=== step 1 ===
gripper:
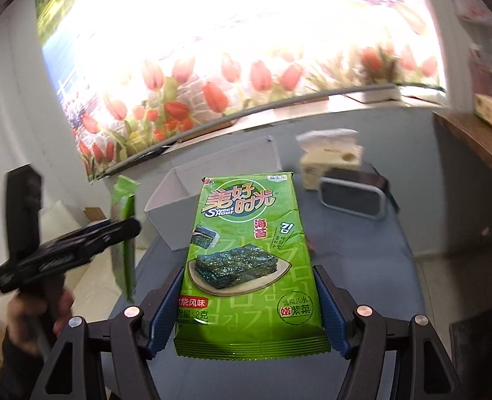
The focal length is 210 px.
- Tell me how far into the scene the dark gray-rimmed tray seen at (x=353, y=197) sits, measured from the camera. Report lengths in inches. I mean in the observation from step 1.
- approx. 13.8 inches
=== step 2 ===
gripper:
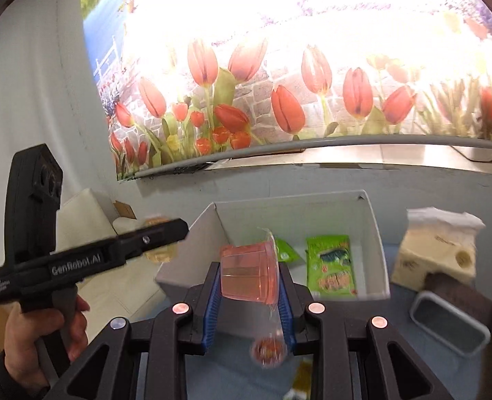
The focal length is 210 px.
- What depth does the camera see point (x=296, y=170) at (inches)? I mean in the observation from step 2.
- approx. 18.6 inches
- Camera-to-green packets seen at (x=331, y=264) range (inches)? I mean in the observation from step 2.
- approx. 12.0 inches
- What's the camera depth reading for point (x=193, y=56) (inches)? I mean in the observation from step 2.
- approx. 15.6 inches
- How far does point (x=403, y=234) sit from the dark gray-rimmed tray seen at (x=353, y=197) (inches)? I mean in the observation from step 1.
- approx. 4.6 inches
